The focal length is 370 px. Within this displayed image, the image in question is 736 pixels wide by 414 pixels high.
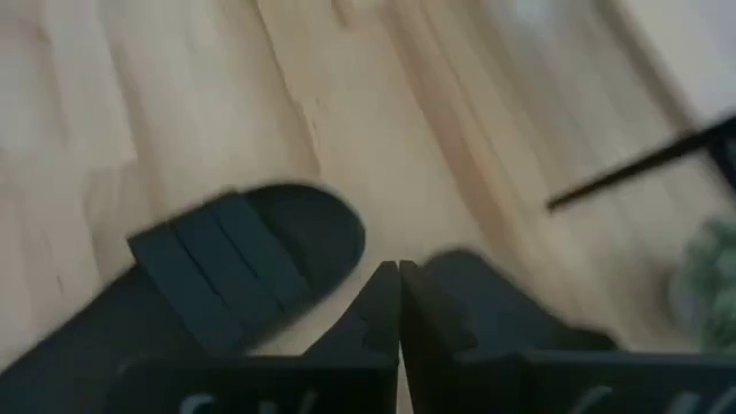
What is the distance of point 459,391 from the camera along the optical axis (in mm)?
58

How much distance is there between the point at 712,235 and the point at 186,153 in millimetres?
410

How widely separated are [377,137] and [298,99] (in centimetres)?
8.1

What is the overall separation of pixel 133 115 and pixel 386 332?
340 mm

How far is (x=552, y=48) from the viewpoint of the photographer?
39.9 cm

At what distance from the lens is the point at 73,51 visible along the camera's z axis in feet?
1.075

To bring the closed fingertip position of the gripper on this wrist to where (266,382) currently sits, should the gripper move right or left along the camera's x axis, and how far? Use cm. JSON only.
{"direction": "left", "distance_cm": 2.0}

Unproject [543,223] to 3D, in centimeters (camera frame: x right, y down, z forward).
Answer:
(16.2, 1.3, 33.6)

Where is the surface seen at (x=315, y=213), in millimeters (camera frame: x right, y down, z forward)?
(-37, 3, 281)

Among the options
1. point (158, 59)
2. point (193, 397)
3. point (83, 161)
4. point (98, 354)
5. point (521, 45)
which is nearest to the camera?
point (193, 397)

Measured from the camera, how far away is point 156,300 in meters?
0.241

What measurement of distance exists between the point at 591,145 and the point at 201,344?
38.4 cm

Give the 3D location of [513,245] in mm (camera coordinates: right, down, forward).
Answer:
(131, 32, 327)

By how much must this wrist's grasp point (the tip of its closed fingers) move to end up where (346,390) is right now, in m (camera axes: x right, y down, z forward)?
(-0.012, -0.001, -0.074)

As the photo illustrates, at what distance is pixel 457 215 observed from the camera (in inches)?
12.93

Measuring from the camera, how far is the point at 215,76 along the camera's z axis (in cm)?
33.8

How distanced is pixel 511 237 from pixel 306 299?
0.189 meters

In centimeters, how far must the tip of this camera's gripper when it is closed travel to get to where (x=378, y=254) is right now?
20.2

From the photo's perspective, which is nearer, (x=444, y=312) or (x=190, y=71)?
(x=444, y=312)

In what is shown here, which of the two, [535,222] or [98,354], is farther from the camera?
[535,222]

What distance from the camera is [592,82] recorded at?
1.286 ft

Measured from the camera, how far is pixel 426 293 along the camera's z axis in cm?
8.2

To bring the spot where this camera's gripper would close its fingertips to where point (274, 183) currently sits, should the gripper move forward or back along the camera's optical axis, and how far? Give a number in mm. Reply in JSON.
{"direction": "forward", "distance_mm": 178}

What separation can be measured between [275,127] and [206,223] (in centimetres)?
12.5

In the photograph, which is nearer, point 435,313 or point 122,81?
point 435,313

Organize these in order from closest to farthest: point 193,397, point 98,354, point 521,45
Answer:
1. point 193,397
2. point 98,354
3. point 521,45

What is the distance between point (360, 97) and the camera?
1.153 feet
